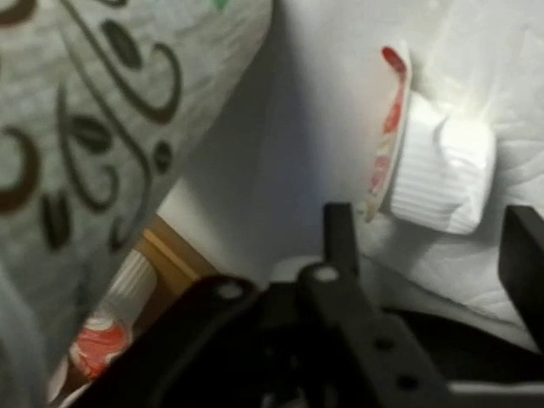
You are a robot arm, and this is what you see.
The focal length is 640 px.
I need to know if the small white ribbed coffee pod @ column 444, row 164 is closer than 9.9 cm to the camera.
no
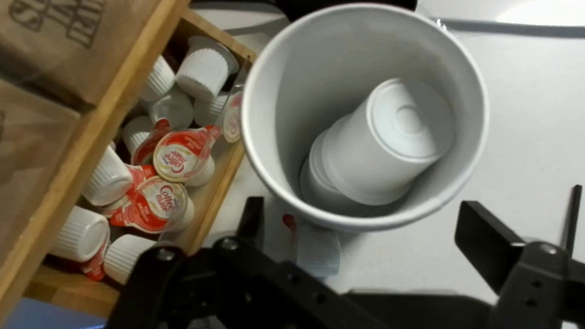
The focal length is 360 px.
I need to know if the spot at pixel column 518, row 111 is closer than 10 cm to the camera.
no
